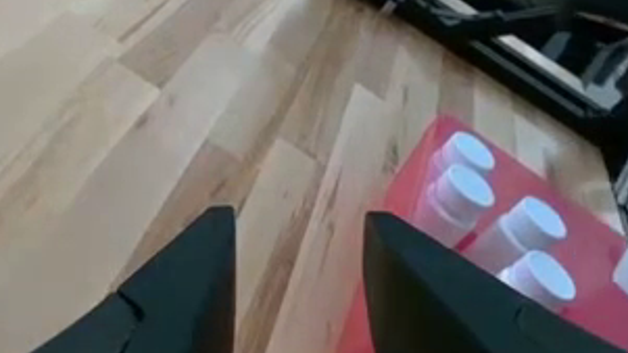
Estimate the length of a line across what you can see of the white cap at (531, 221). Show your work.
True span ≈ 3.4 cm
Opposite edges: (515, 204), (553, 243)
Apparent span = √((553 - 515)² + (243 - 204)²) = 54 px
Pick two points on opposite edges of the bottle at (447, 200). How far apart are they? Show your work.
True span ≈ 3.7 cm
Opposite edges: (430, 186), (475, 223)
Apparent span = √((475 - 430)² + (223 - 186)²) = 58 px
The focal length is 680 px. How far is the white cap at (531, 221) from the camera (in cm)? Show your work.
Depth = focal length · true span / apparent span = 680 · 3.4 / 54 = 42.8 cm
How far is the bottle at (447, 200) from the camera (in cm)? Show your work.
Depth = focal length · true span / apparent span = 680 · 3.7 / 58 = 43.4 cm
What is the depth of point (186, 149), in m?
0.44
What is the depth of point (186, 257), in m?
0.09
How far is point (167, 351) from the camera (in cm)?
6.3
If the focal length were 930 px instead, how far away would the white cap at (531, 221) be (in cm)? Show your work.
Depth = focal length · true span / apparent span = 930 · 3.4 / 54 = 58.6 cm
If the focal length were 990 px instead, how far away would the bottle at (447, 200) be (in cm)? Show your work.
Depth = focal length · true span / apparent span = 990 · 3.7 / 58 = 63.2 cm
